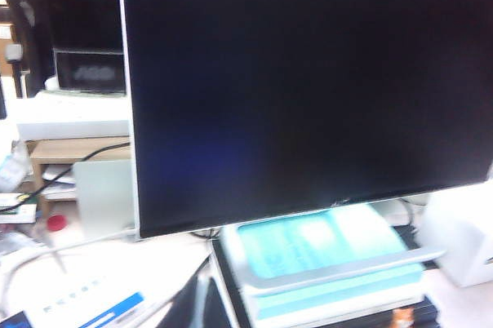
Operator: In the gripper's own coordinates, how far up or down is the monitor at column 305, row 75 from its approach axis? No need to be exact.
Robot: Down: 2 inches
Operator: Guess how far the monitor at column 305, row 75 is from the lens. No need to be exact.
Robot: 15 inches
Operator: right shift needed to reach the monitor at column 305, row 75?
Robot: Yes
